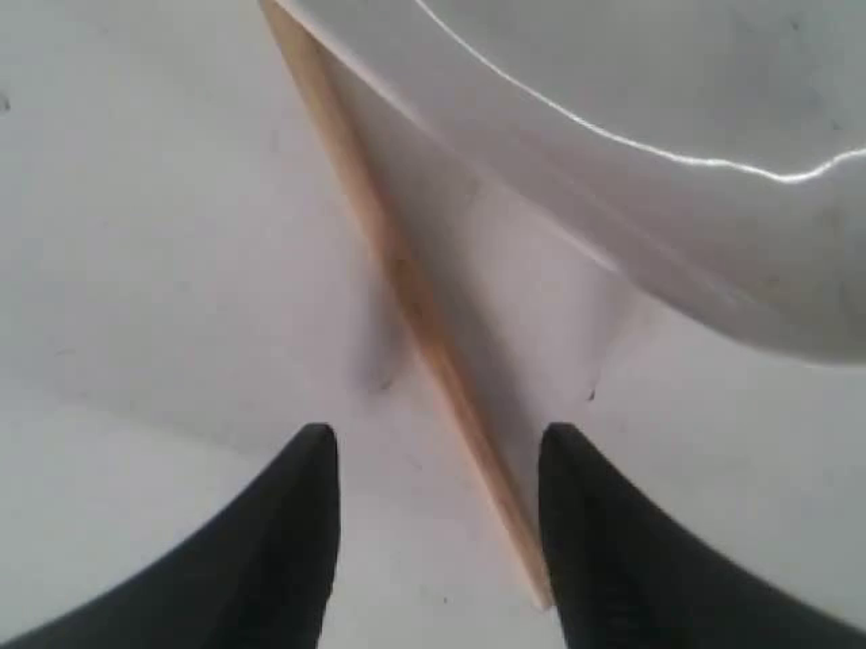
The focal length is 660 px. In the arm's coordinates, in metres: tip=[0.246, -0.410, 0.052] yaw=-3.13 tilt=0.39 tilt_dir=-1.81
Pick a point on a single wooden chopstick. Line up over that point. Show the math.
Single wooden chopstick: pixel (406, 291)
Spot straight below the gripper: (430, 450)
Gap right in the image ~ -0.006 m
Gap up in the image ~ 0.033 m
Image right, in the arm's axes = (cos(yaw), sin(yaw)) = (cos(-3.13), sin(-3.13)) = (-1.000, -0.012)
Image up, in the arm's axes = (-sin(yaw), cos(yaw)) = (0.012, -1.000)
Move = gap right * image right + gap up * image up = -0.006 * (-1.000, -0.012) + 0.033 * (0.012, -1.000) = (0.006, -0.033) m
Target = tip + move = (0.246, -0.410) + (0.006, -0.033) = (0.252, -0.443) m
Length of the move = sqrt(0.006**2 + (-0.033)**2) = 0.034 m
Lined up to begin with (within 0.02 m)? 0.034 >= 0.02, so no
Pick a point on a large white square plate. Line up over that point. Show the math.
Large white square plate: pixel (650, 96)
Spot straight below the gripper: (430, 450)
Gap right in the image ~ 0.045 m
Gap up in the image ~ 0.074 m
Image right, in the arm's axes = (cos(yaw), sin(yaw)) = (cos(-3.13), sin(-3.13)) = (-1.000, -0.012)
Image up, in the arm's axes = (-sin(yaw), cos(yaw)) = (0.012, -1.000)
Move = gap right * image right + gap up * image up = 0.045 * (-1.000, -0.012) + 0.074 * (0.012, -1.000) = (-0.044, -0.075) m
Target = tip + move = (0.246, -0.410) + (-0.044, -0.075) = (0.202, -0.485) m
Length of the move = sqrt((-0.044)**2 + (-0.075)**2) = 0.087 m
Lined up to begin with (within 0.02 m)? 0.087 >= 0.02, so no
